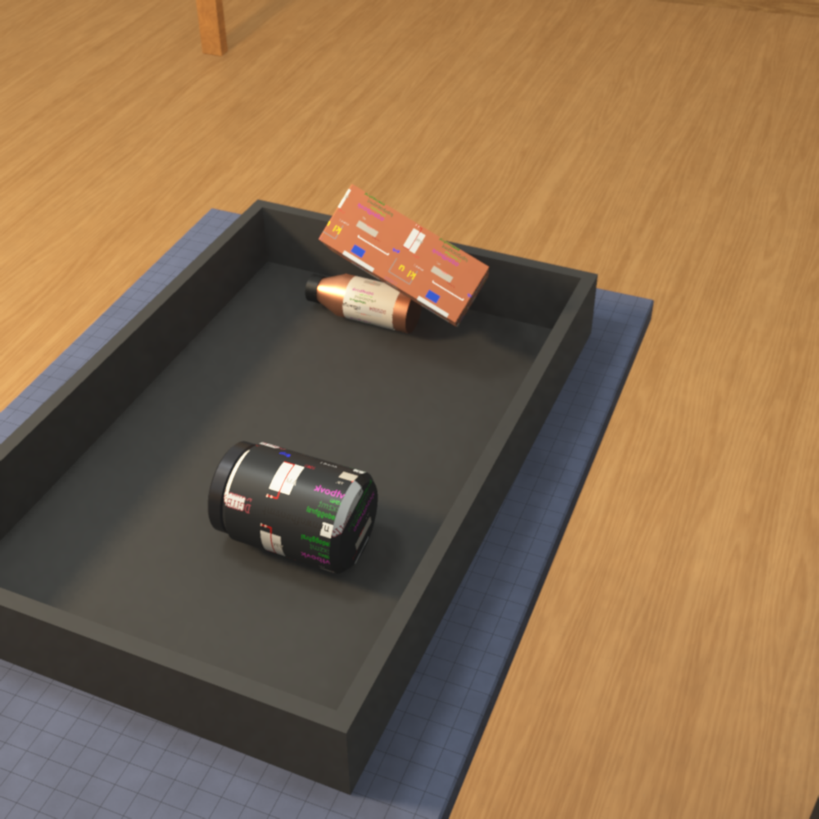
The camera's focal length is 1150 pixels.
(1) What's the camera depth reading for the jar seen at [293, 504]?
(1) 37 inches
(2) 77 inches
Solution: 1
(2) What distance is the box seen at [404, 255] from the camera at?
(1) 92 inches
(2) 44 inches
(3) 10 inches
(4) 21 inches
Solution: 2
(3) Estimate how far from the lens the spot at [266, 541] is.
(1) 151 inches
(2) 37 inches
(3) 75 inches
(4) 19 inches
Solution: 2
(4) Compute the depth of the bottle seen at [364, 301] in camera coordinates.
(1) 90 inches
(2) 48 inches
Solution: 2
